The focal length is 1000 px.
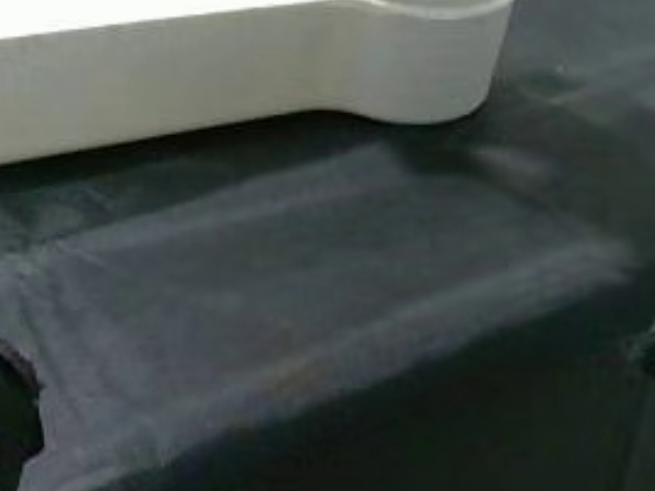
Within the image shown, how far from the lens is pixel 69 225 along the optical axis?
0.243 m

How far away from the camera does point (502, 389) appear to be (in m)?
0.232

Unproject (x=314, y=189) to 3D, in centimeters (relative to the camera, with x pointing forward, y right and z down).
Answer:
(26.8, -0.4, -1.5)

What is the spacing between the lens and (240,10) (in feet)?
0.896

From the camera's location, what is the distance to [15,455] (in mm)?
96

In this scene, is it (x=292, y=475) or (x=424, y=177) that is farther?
(x=424, y=177)

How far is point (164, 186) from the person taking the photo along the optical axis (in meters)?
0.262

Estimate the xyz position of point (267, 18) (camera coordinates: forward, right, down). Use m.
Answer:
(0.278, -0.017, -0.063)

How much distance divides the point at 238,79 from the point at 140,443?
0.416 ft

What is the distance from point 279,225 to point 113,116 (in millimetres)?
57

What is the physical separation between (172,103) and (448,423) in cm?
11.7

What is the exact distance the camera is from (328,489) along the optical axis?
21.1 centimetres

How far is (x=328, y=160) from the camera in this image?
0.920 ft

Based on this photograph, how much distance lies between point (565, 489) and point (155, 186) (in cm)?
13.5

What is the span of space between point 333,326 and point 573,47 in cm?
18.7

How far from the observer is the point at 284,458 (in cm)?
20.0

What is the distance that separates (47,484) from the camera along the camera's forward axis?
0.177m

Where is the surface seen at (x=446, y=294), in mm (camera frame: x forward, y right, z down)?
(238, 28, 12)

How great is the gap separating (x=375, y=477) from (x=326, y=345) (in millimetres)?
31

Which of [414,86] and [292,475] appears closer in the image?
[292,475]
